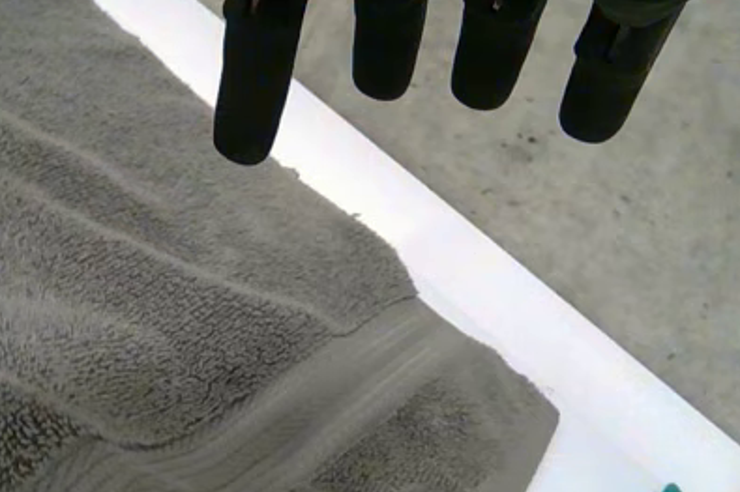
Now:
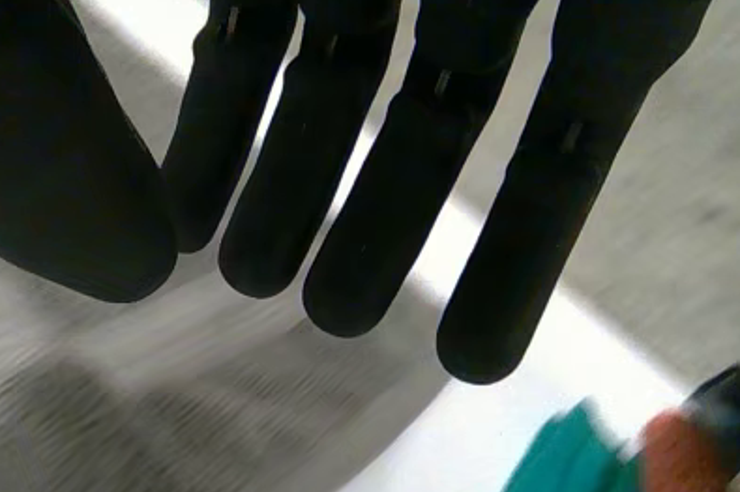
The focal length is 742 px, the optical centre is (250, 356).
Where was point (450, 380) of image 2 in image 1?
[542, 462]
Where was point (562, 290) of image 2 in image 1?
[628, 355]
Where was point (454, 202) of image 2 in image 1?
[515, 262]
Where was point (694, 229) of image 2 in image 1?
out of view
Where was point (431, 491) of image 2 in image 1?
out of view
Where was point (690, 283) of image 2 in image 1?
out of view
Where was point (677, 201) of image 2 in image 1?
out of view
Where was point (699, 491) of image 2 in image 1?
out of view
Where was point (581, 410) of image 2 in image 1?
out of view
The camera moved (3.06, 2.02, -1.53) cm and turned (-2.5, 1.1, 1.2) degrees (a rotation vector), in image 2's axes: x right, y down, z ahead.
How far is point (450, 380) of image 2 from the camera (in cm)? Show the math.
Match in image 1: (542, 462)
Lens distortion: small
Without the rotation = (542, 462) rotated by (2.5, -1.1, -1.2) degrees = (526, 423)
Disparity in x = 526 - 450 = 76 px
Pixels from centre = 526 - 250 = 276 px
Depth = (focal length * move right - pixels from centre * move ahead) / disparity = (742 * 3.06 - 276 * (-1.53)) / 76 = (2270.52 - (-422.28)) / 76 = 2692.8 / 76 = 35.4 cm
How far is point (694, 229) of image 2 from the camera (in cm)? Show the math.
Match in image 1: out of view, so can't triangulate
Estimated depth ≈ 52.7 cm
